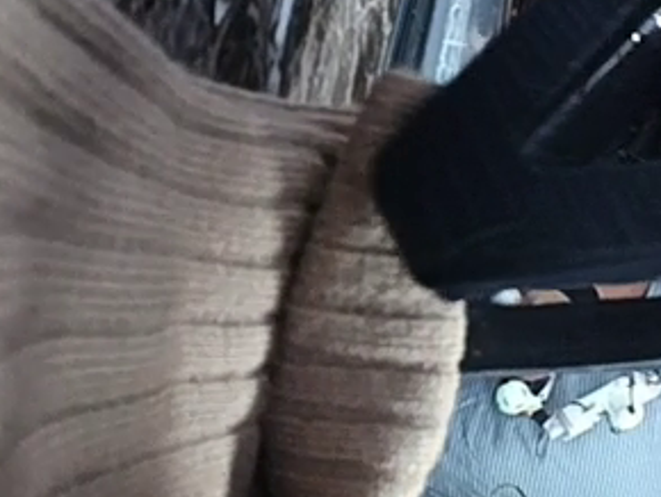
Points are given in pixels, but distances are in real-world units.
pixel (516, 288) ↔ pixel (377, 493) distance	1.1 inches.
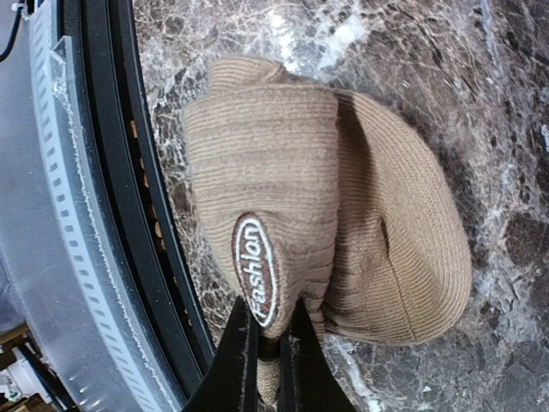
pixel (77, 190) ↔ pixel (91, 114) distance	1.9 inches.
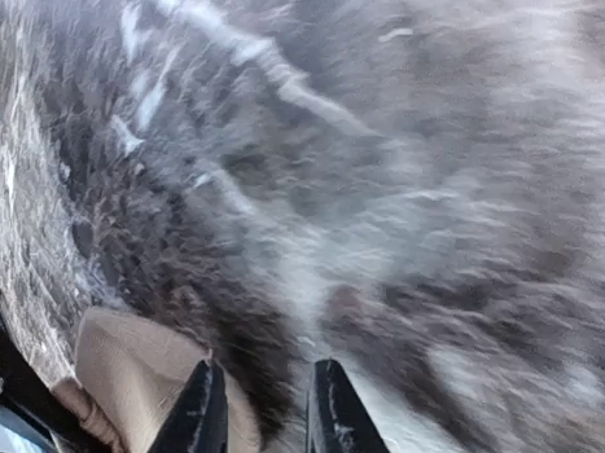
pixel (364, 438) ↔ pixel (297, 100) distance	2.9 inches.
